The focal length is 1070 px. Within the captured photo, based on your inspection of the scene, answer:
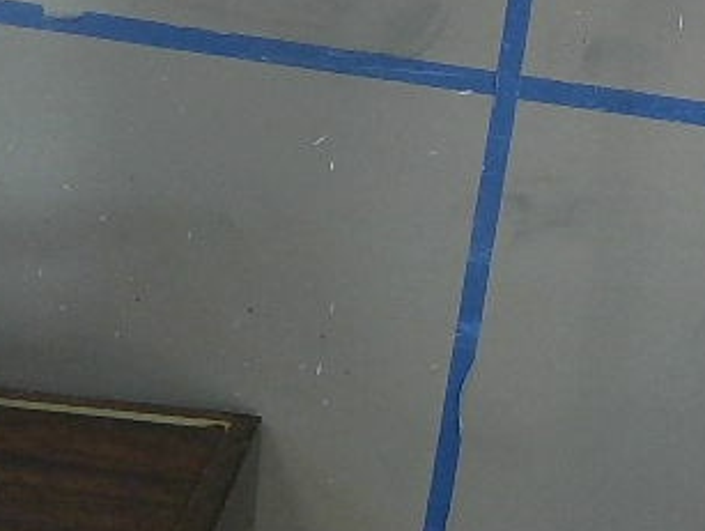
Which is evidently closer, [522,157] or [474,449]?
[522,157]

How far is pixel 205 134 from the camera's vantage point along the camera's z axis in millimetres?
445

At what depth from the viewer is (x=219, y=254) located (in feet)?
1.494

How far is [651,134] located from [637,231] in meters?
0.041

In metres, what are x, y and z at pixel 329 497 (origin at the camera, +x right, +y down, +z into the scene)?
(-0.009, 0.100, 0.475)

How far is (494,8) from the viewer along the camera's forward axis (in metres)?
0.424

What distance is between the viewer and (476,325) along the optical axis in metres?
0.453

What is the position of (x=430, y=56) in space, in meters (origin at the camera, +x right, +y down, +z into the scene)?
(0.032, -0.085, 0.430)

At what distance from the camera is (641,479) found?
462 mm

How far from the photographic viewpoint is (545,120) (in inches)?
17.01

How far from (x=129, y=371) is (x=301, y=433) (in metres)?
0.078

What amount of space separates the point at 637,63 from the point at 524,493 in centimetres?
19.0

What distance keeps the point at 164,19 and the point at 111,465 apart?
17.5 cm

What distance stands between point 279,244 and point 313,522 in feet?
0.404

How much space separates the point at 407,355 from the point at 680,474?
0.129 m

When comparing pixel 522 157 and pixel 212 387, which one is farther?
pixel 212 387

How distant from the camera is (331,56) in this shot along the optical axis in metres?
0.433

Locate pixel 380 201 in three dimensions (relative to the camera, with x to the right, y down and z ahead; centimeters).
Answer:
(1.1, -2.7, 44.5)

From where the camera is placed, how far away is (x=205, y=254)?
0.456 meters

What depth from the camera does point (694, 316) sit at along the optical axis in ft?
1.461
